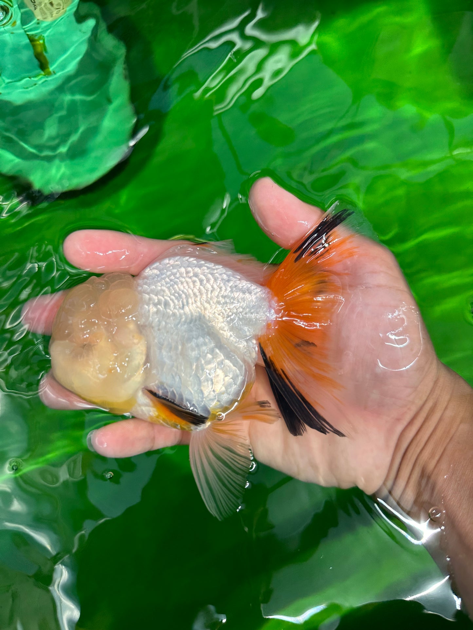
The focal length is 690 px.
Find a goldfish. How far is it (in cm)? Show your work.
Position in the image: (209, 346)
Endpoints: (60, 381), (337, 308)
Size in pixels = √((337 − 60)² + (381 − 308)²) = 286 px
True size ≈ 12.5 cm
Distance from the camera = focal length × true size ÷ size in pixels = 690 × 12.5 ÷ 286 = 30.2 cm
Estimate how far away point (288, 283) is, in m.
0.30
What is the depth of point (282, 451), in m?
0.33
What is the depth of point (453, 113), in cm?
38.9
